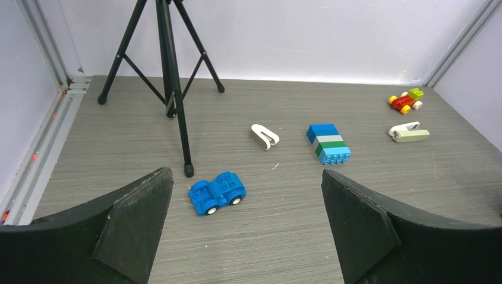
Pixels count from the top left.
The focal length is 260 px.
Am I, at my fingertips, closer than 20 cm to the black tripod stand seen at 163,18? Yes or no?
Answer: no
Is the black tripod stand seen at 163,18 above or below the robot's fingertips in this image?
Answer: In the image, the black tripod stand seen at 163,18 is above the robot's fingertips.
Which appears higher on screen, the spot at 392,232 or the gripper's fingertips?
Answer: The gripper's fingertips are higher in the photo.
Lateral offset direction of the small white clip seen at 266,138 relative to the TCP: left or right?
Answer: Looks like right.
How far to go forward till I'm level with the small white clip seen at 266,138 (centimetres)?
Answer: The small white clip seen at 266,138: 28.9 cm.
